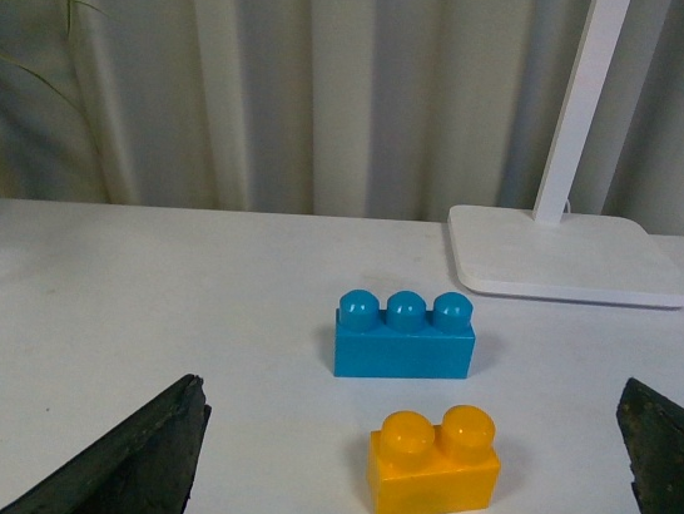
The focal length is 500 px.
The off-center distance of the yellow block at pixel (436, 464) from the gripper centerline is 3 cm to the right.
Along where the gripper points, the separation between its tips and the yellow block at pixel (436, 464) is 10 cm.
To point right at the yellow block at pixel (436, 464), the image-frame shift for the gripper is down.
